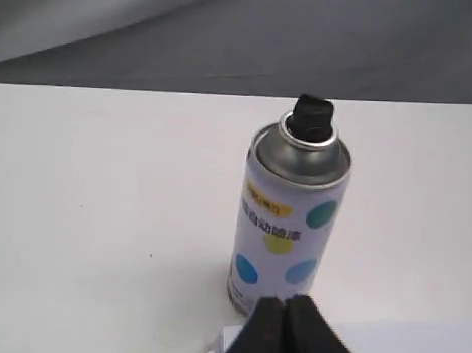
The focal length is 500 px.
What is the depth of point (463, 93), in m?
0.971
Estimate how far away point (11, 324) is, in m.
0.318
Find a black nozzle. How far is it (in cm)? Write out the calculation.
Location: (309, 121)
Edge pixels: (304, 141), (318, 99)
Size in the image = √((318 − 304)² + (141 − 99)²) = 44 px
True size ≈ 2.3 cm
Distance = focal length × true size ÷ size in the image = 500 × 2.3 ÷ 44 = 26.1 cm
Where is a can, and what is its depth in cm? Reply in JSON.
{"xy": [298, 161], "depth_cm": 26.2}
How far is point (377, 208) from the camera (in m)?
0.449
